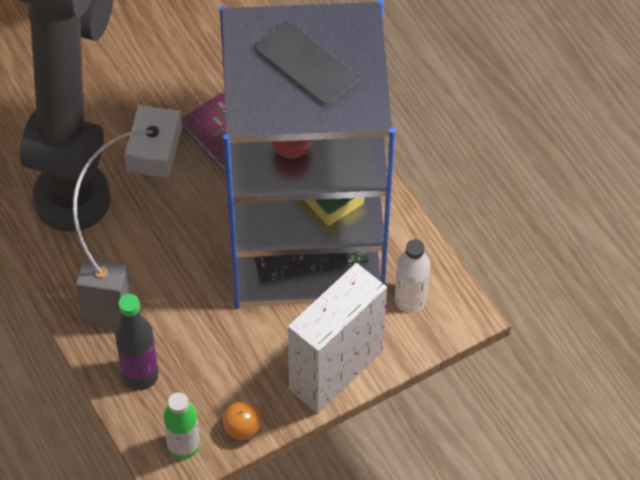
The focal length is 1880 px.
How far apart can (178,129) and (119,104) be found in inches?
5.35

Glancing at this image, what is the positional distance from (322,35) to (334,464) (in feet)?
4.401

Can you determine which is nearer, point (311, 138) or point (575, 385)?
point (311, 138)

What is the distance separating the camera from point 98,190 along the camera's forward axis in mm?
3233

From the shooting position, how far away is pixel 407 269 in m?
3.044

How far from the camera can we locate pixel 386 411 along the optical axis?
13.122ft

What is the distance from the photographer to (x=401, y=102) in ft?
14.558

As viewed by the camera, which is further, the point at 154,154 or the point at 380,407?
the point at 380,407

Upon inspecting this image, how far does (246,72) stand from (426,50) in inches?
69.69

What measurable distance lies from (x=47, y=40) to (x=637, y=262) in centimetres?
175.8

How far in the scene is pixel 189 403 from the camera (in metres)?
2.921

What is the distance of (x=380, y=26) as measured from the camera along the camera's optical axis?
2849 millimetres

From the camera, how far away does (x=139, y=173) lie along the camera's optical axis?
3292 mm

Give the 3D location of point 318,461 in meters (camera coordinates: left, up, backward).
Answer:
(0.003, -0.463, -3.936)

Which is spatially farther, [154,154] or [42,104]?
[154,154]

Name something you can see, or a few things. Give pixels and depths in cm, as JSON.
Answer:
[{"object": "bottle", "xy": [412, 277], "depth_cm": 305.0}, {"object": "phone", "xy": [306, 63], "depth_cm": 280.0}]

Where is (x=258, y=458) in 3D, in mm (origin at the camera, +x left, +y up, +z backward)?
(98, -348, -3002)

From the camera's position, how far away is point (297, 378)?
300.6 centimetres
